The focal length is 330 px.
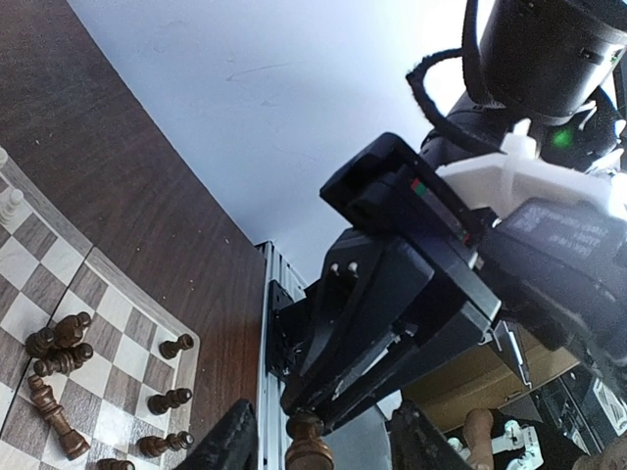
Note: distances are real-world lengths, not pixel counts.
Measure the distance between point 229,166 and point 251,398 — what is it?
1.363 ft

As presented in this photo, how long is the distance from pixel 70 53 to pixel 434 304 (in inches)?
20.46

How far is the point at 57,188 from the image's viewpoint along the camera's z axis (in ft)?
0.796

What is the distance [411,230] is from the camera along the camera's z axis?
0.341 ft

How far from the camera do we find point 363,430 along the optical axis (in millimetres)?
639

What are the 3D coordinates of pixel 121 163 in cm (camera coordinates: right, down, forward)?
(-25.0, -10.2, 35.3)

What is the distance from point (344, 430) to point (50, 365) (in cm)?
53.7

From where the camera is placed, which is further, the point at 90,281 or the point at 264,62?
the point at 264,62

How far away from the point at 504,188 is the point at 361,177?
0.050m

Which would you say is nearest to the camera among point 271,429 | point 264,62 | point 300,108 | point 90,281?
point 90,281

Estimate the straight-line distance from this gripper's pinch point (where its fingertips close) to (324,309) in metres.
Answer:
0.054

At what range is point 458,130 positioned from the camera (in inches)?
5.05

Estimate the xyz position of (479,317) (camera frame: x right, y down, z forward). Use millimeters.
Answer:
(57, 27, 109)

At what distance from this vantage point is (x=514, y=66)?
10.1 cm

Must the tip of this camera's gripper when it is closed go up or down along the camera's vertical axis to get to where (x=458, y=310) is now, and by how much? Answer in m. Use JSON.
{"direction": "up", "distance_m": 0.030}

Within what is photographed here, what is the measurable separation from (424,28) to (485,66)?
49.4cm

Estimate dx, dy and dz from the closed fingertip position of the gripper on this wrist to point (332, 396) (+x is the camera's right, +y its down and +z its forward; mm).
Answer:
(3, 3, 21)

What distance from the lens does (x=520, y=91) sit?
0.356ft

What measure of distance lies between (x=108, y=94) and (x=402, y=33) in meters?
0.487

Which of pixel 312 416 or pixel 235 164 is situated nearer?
pixel 312 416

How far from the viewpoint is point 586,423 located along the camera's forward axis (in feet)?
8.005

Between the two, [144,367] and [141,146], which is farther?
[141,146]

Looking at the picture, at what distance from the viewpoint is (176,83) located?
498 mm

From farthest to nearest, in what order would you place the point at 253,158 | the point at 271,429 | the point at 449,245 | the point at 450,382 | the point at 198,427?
the point at 450,382
the point at 253,158
the point at 271,429
the point at 198,427
the point at 449,245

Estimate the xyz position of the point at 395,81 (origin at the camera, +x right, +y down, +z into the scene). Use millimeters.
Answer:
(132, -295, 538)

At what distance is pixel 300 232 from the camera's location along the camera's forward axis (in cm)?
69.9

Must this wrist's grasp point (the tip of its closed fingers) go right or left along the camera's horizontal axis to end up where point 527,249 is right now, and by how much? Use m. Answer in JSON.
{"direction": "right", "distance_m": 0.041}
